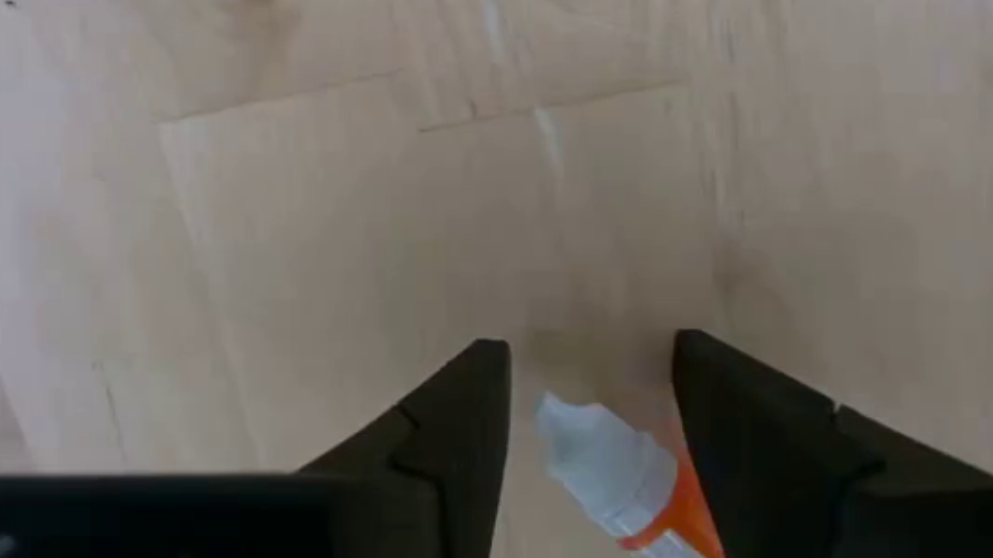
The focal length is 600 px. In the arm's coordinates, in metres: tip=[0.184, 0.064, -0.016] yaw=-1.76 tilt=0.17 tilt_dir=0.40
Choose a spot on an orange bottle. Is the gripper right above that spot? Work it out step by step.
Orange bottle: pixel (624, 479)
Spot straight below the gripper: (596, 349)
Offset right in the picture ≈ 0.006 m
Offset up in the picture ≈ -0.020 m
Picture right, in the arm's axes = (cos(yaw), sin(yaw)) = (cos(-1.76), sin(-1.76)) = (-0.188, -0.982)
Picture up, in the arm's axes = (-sin(yaw), cos(yaw)) = (0.982, -0.188)
Move = offset right · picture right + offset up · picture up = 0.006 · (-0.188, -0.982) + (-0.020) · (0.982, -0.188) = (-0.021, -0.002) m
Goal = tip + move = (0.184, 0.064) + (-0.021, -0.002) = (0.163, 0.062) m
Distance to move = √((-0.021)² + (-0.002)²) = 0.021 m
Lined up (within 0.02 m)? 0.021 ≥ 0.02, so no
